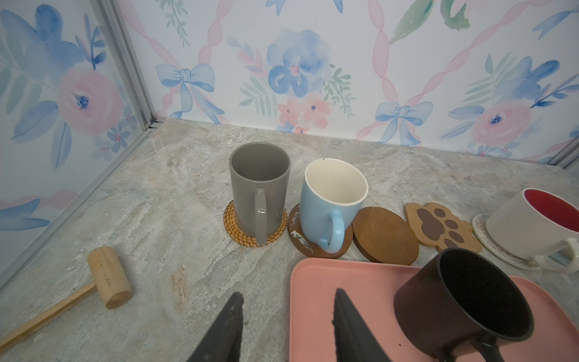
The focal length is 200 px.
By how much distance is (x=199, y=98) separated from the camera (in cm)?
54.0

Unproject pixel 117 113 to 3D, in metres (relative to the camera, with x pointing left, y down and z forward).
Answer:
(0.398, -0.162, 0.483)

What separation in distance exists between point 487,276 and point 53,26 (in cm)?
70.5

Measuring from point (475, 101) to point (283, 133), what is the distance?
49.4 centimetres

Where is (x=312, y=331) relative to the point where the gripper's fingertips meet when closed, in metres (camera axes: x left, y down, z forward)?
(-0.034, 0.111, 0.147)

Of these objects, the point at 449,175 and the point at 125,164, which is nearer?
the point at 125,164

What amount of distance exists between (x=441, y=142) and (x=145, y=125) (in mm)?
843

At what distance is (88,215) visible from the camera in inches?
12.65

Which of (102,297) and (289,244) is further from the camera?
(289,244)

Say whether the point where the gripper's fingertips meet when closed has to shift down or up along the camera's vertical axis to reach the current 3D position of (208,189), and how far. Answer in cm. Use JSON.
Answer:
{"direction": "up", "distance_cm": 4.4}

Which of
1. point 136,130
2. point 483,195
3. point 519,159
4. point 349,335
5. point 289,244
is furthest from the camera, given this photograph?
point 519,159

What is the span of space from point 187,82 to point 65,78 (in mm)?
220

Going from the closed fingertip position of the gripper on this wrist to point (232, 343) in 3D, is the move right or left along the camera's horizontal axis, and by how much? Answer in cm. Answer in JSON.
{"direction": "left", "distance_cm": 1.9}

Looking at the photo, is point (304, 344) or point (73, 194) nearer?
point (304, 344)

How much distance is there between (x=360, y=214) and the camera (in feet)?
1.199

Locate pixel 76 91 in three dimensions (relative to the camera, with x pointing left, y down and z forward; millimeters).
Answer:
(395, -167, 385)

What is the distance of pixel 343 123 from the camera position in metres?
0.567

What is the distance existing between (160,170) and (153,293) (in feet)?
0.756

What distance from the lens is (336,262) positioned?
294 millimetres

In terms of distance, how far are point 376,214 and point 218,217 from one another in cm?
28.0

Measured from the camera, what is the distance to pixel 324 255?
0.997ft

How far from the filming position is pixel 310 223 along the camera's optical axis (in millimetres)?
278

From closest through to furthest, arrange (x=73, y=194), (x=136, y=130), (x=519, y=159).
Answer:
(x=73, y=194) < (x=136, y=130) < (x=519, y=159)

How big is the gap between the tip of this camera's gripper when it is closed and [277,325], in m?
0.185

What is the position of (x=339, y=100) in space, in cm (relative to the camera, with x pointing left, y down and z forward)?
(-14.3, -20.7, 53.0)

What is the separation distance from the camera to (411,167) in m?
0.497

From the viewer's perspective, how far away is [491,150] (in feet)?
1.968
